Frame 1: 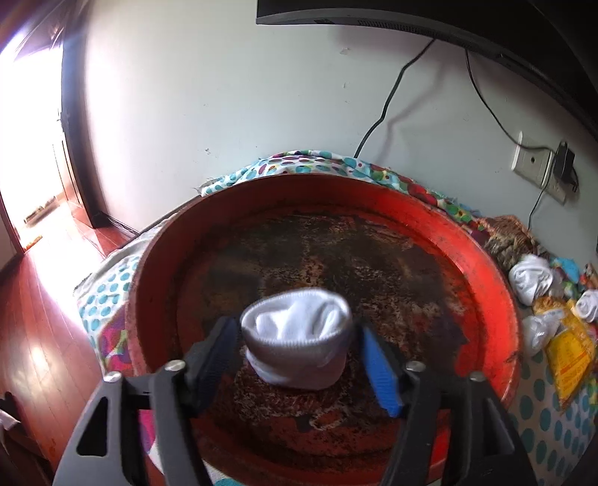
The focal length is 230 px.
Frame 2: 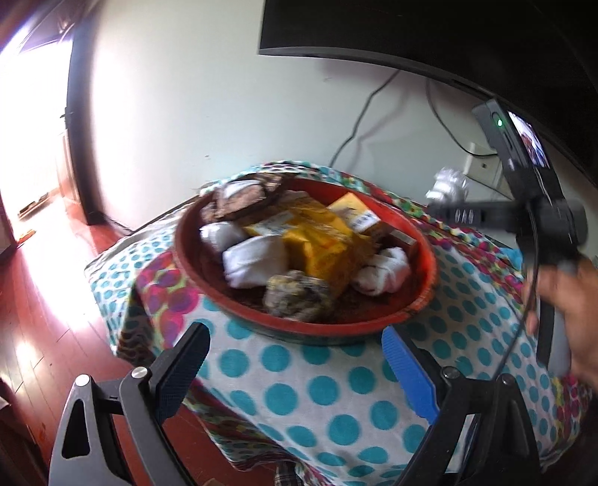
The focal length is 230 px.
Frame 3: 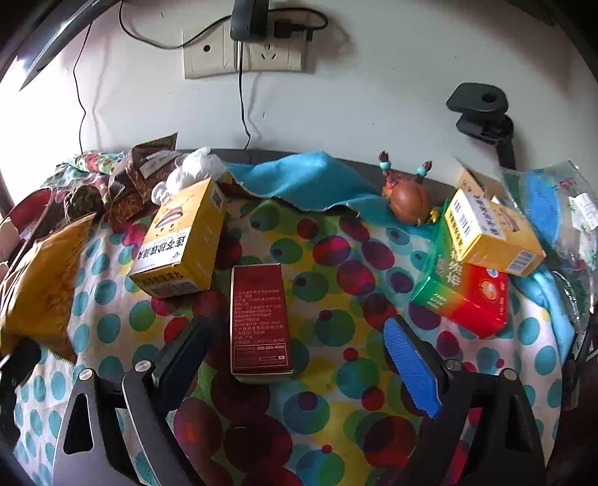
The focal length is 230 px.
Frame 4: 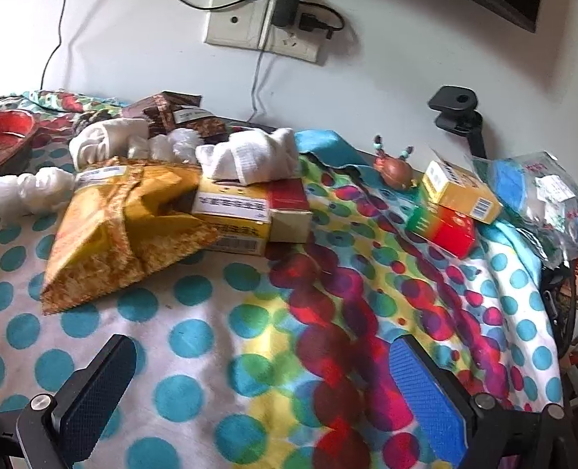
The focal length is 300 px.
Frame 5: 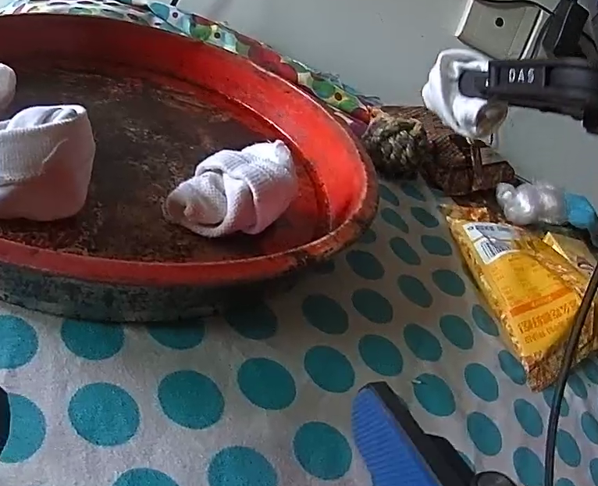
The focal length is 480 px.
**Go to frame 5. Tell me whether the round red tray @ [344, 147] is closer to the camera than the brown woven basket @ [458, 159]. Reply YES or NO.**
YES.

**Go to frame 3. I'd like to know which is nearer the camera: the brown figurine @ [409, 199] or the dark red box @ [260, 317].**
The dark red box.

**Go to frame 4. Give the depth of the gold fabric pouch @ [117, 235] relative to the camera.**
14.5 cm.

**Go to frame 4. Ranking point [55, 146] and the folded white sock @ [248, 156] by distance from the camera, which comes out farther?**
Point [55, 146].

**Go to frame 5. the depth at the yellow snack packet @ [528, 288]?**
28.5 cm.

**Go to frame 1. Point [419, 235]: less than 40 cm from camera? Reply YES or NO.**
YES.

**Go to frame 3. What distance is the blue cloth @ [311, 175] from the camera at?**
19.0 cm.

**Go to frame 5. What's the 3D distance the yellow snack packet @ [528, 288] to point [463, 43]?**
35.2 cm.

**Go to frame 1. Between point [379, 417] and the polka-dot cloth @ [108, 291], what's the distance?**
48.8 cm.

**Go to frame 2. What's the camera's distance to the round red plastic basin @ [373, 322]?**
15.9 cm.

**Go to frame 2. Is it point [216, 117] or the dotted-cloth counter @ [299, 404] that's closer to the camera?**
The dotted-cloth counter @ [299, 404].

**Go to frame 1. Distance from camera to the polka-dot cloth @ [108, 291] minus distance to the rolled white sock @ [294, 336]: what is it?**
24.1 cm.

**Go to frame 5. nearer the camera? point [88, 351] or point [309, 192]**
Point [88, 351].

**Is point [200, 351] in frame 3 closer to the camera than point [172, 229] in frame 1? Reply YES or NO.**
YES.

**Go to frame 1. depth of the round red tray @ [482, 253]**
18.3 cm.

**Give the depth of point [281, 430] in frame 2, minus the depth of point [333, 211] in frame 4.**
-15.6 cm.

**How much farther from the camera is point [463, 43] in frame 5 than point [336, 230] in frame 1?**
25.8 cm.

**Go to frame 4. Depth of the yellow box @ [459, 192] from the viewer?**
28.4 cm.

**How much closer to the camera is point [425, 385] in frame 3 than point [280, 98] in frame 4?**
37.3 cm.

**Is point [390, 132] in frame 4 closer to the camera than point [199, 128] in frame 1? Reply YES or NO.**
YES.

